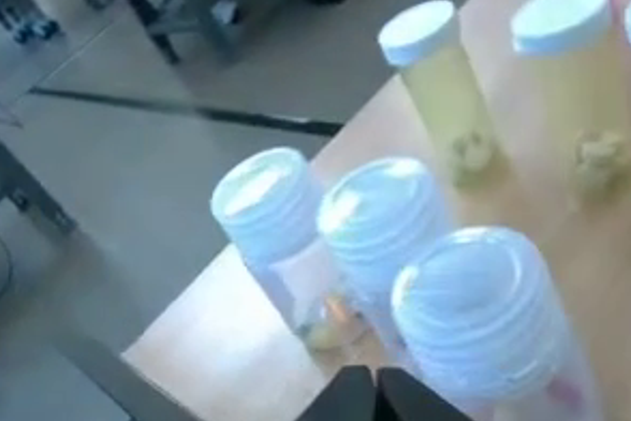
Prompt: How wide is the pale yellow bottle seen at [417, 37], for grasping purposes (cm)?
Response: The breadth of the pale yellow bottle seen at [417, 37] is about 2.2 cm.

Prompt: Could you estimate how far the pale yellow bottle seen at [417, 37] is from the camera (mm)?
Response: In camera coordinates, the pale yellow bottle seen at [417, 37] has a depth of 224 mm.

